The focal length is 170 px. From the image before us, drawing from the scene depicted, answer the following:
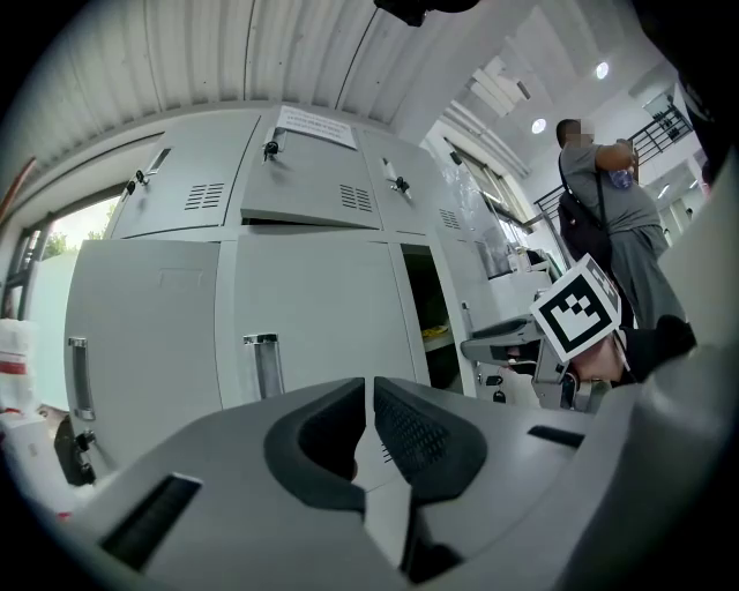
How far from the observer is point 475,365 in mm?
236

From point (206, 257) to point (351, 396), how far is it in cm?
27.9

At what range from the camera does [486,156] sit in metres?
3.62

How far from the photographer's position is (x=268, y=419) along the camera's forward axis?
0.184 ft

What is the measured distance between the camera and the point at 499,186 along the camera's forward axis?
3828mm

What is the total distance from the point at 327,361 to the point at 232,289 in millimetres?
169

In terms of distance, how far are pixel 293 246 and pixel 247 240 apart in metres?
0.07

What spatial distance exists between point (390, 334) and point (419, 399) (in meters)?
0.21

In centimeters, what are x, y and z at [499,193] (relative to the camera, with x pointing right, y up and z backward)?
(343.8, 261.3, -359.6)

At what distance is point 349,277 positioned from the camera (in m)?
0.28

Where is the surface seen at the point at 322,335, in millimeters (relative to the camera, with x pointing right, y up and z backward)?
(-64, -60, -238)

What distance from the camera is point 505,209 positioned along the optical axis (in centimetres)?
297.9

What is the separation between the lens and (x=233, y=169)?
0.841ft

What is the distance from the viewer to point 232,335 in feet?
0.65

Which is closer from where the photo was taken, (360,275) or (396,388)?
(396,388)

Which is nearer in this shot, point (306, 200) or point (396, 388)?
point (396, 388)

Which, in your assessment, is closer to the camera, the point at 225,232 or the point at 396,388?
the point at 396,388

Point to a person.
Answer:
[611,219]
